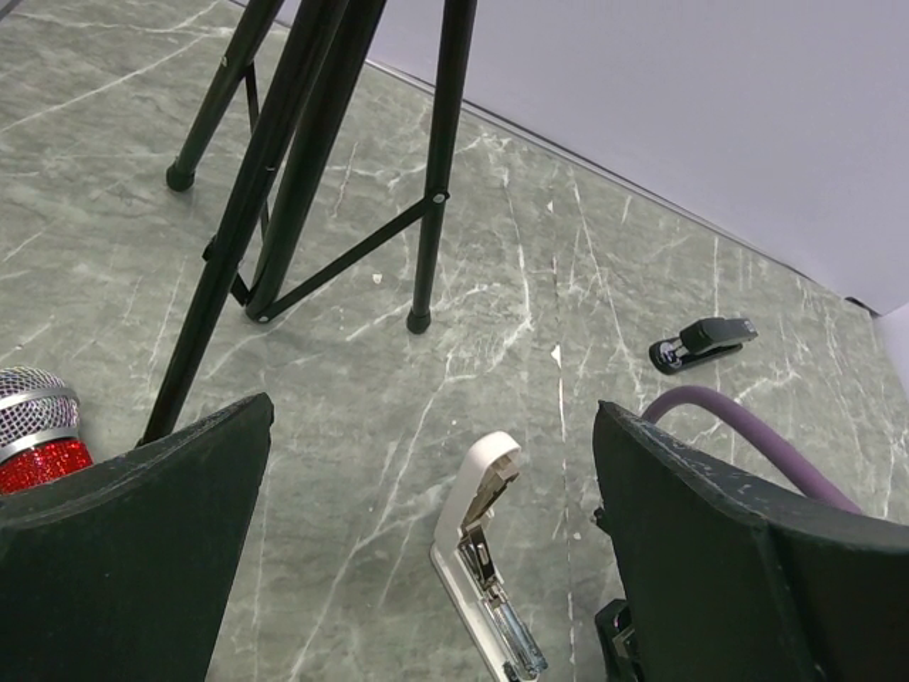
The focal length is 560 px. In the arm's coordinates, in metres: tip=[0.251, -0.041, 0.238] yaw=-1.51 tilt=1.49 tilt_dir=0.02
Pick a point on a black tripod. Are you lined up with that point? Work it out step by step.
Black tripod: at (333, 31)
Spot straight below the gripper: (265, 573)
Offset right in the image ≈ -0.049 m, after correcting for the viewing angle (in raw pixels, the point is right of the landing spot)
Offset up in the image ≈ 0.125 m
Image right, in the arm's axes = (cos(yaw), sin(yaw)) = (cos(-1.51), sin(-1.51)) = (0.061, -0.998)
Image up, in the arm's axes = (-sin(yaw), cos(yaw)) = (0.998, 0.061)
Move = offset right × image right + offset up × image up = -0.049 × (0.061, -0.998) + 0.125 × (0.998, 0.061) = (0.122, 0.057) m
New position = tip + move = (0.251, -0.041) + (0.122, 0.057) = (0.373, 0.016) m
Distance to move = √(0.122² + 0.057²) = 0.135 m
Lined up (within 0.02 m)? 0.135 ≥ 0.02, so no
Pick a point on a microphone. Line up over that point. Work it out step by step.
Microphone: at (43, 448)
Spot straight below the gripper: (265, 573)
Offset right in the image ≈ -0.121 m
Offset up in the image ≈ 0.037 m
Image right, in the arm's axes = (cos(yaw), sin(yaw)) = (cos(-1.51), sin(-1.51)) = (0.061, -0.998)
Image up, in the arm's axes = (-sin(yaw), cos(yaw)) = (0.998, 0.061)
Move = offset right × image right + offset up × image up = -0.121 × (0.061, -0.998) + 0.037 × (0.998, 0.061) = (0.030, 0.123) m
New position = tip + move = (0.251, -0.041) + (0.030, 0.123) = (0.281, 0.082) m
Distance to move = √(0.030² + 0.123²) = 0.127 m
Lined up before moving (within 0.02 m)? 0.127 ≥ 0.02, so no
